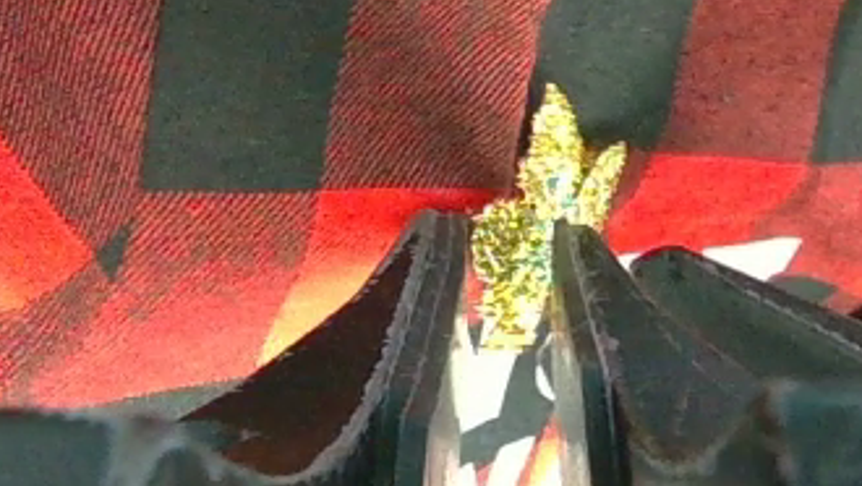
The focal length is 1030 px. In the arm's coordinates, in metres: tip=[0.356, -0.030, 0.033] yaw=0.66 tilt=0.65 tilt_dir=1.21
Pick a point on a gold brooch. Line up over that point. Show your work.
Gold brooch: pixel (568, 181)
Where the gripper would land: (502, 233)
Gap right in the image ≈ 0.014 m
Gap up in the image ≈ 0.003 m
Image right, in the arm's axes = (cos(yaw), sin(yaw)) = (cos(0.66), sin(0.66)) = (0.790, 0.613)
Image up, in the arm's axes = (-sin(yaw), cos(yaw)) = (-0.613, 0.790)
Move = gap right * image right + gap up * image up = 0.014 * (0.790, 0.613) + 0.003 * (-0.613, 0.790) = (0.009, 0.011) m
New position = tip + move = (0.356, -0.030) + (0.009, 0.011) = (0.365, -0.019) m
Distance to move = sqrt(0.009^2 + 0.011^2) = 0.014 m
Lined up already (within 0.02 m)? 0.014 < 0.02, so yes
